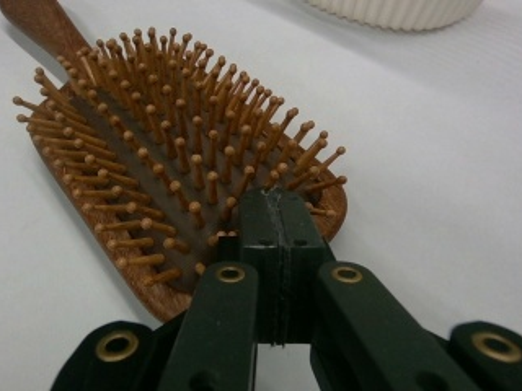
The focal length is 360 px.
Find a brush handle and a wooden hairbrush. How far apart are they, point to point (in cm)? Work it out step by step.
Brush handle: pixel (38, 17), depth ≈ 19.5 cm
Wooden hairbrush: pixel (160, 137), depth ≈ 13.7 cm
Gap across the image ≈ 11.2 cm
Depth gap = 19.5 − 13.7 = 5.8 cm
Total distance = √(gap across the image² + depth gap²) = √(11.2² + 5.8²) = 12.6 cm
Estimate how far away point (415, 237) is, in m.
0.135
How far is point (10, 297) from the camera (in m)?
0.118
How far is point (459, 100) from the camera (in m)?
0.184
